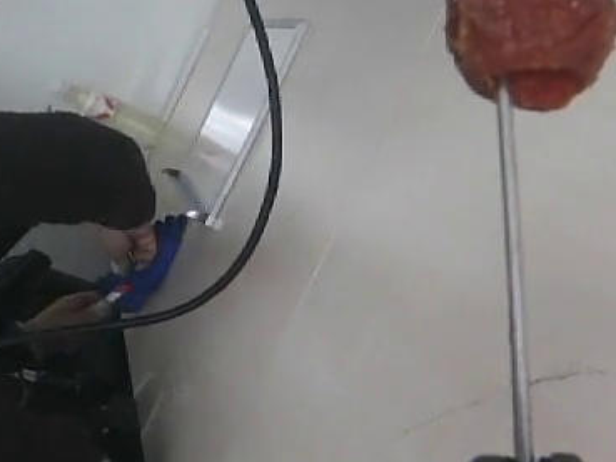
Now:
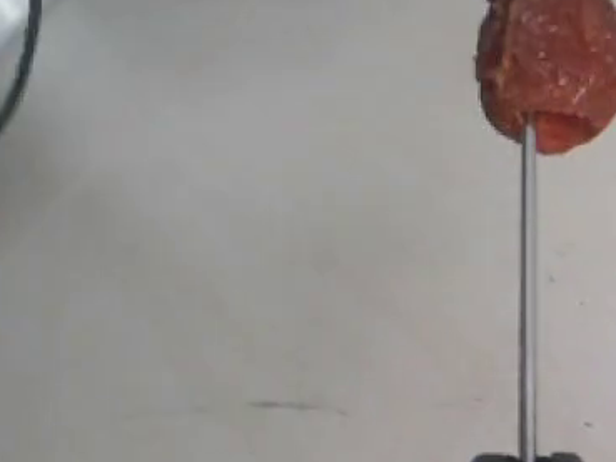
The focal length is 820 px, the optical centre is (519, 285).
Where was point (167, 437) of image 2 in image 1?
[452, 435]
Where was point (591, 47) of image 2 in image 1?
moved
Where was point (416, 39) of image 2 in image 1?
hidden
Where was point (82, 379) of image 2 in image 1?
[373, 405]
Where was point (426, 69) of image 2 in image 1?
hidden
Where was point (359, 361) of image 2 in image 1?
[603, 320]
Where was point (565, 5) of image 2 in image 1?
moved
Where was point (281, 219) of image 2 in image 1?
[503, 218]
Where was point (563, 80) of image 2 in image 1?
moved
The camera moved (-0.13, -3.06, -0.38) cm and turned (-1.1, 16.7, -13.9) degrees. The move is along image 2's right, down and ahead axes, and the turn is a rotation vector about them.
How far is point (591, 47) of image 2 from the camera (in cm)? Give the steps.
In image 1: it moved, so can't triangulate
Estimated depth ≈ 11.7 cm
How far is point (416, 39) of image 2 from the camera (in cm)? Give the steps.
In image 1: hidden, so can't triangulate
Estimated depth ≈ 51.9 cm
